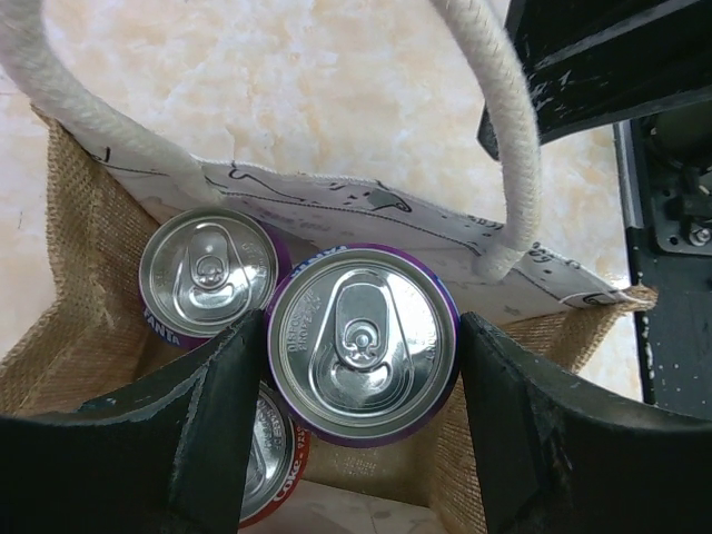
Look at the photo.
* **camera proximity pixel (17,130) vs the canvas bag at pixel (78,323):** the canvas bag at pixel (78,323)
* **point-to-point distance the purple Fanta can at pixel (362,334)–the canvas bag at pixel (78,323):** 10 centimeters
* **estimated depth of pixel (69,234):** 14 centimeters
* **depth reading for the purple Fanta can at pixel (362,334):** 13 centimeters
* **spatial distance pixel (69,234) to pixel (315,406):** 10 centimeters
